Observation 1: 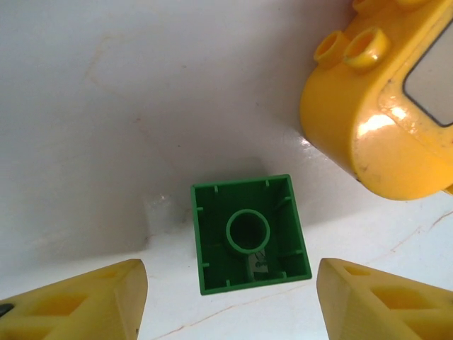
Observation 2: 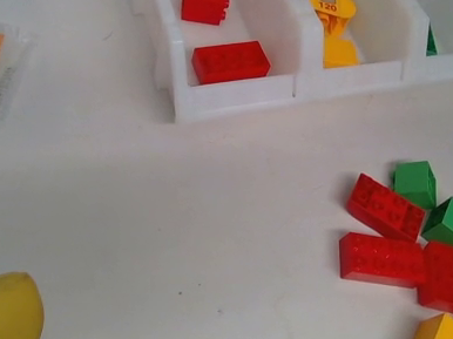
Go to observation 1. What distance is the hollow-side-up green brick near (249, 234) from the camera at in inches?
3.8
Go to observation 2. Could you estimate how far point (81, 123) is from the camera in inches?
14.7
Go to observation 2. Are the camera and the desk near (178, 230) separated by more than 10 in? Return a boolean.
true
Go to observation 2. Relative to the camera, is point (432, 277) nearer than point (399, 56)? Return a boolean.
true
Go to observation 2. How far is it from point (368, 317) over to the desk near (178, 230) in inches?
6.1
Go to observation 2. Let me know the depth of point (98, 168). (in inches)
14.1
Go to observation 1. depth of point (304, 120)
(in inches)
3.5
